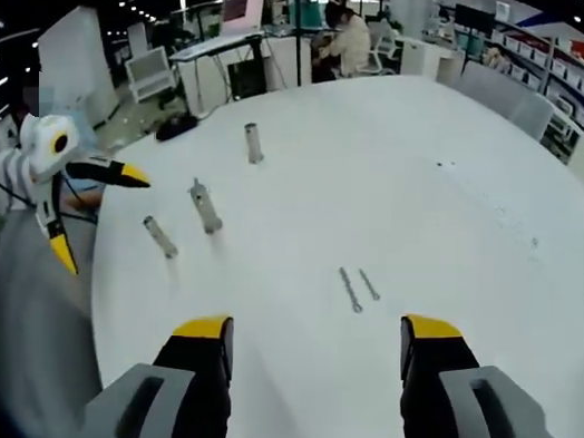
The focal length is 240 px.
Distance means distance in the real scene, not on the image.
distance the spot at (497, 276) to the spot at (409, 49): 350 cm.
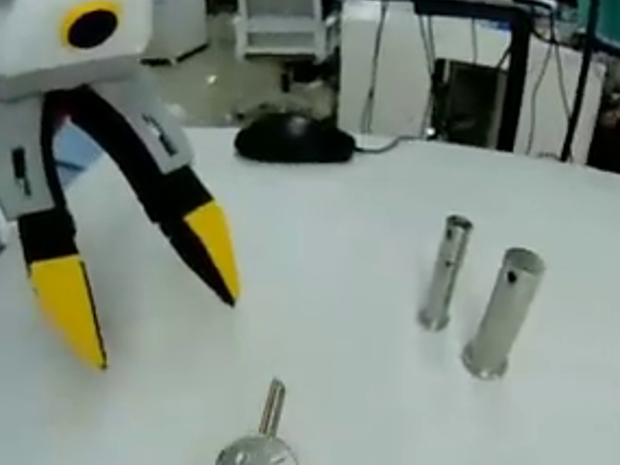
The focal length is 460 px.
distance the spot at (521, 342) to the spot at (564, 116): 182 cm.
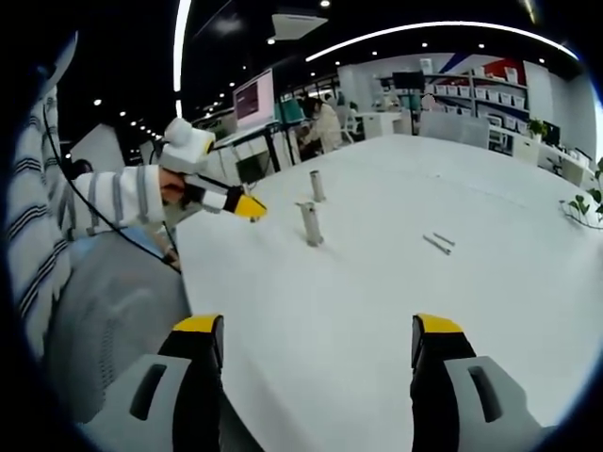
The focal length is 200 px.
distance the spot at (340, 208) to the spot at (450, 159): 49 cm.
